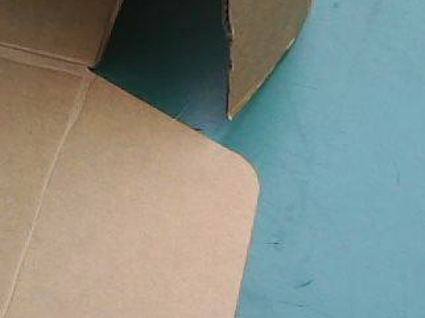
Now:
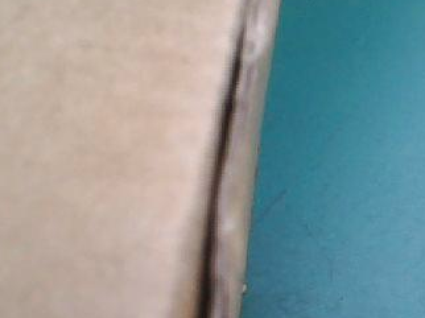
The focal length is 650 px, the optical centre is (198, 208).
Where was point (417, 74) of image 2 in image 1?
out of view
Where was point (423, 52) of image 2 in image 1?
out of view
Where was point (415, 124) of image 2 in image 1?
out of view
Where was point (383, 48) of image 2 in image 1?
out of view
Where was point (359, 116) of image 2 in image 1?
out of view
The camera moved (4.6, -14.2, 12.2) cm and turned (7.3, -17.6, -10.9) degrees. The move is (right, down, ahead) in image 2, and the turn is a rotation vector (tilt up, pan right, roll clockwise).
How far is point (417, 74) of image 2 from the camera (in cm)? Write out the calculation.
Match in image 1: out of view, so can't triangulate
Depth ≈ 28.7 cm
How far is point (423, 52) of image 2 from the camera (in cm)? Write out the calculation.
Match in image 1: out of view, so can't triangulate
Depth ≈ 29.2 cm
